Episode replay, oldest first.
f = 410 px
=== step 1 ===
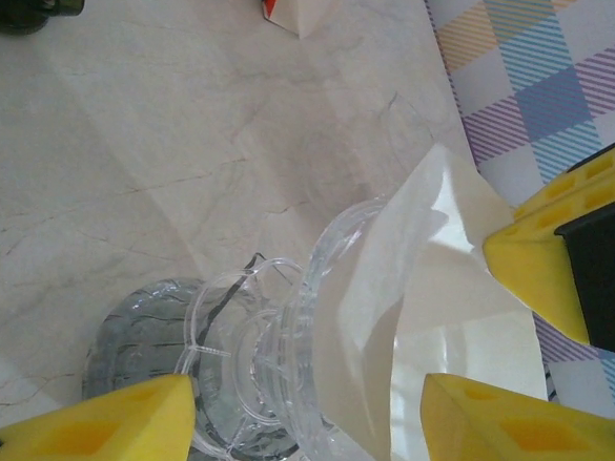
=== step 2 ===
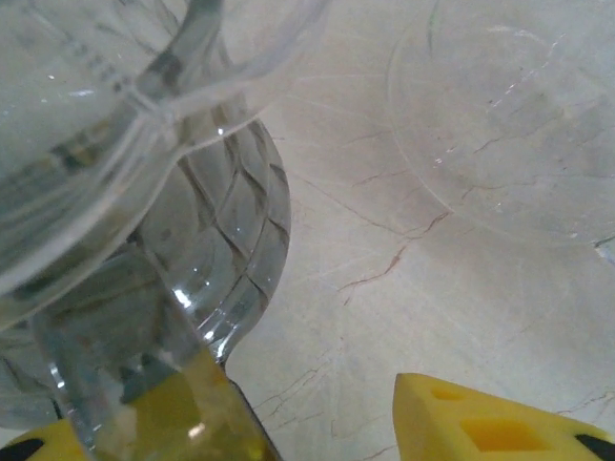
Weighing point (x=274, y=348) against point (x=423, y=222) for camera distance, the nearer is point (x=274, y=348).
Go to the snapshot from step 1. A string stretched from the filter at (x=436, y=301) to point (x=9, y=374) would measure 199 millimetres.
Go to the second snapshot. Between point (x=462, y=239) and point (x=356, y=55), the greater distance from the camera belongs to point (x=356, y=55).
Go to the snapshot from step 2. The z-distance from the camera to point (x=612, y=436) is 133 millimetres.
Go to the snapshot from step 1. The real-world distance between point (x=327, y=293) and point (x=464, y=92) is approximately 739 millimetres.
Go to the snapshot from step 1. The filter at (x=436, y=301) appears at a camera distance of 141 millimetres.
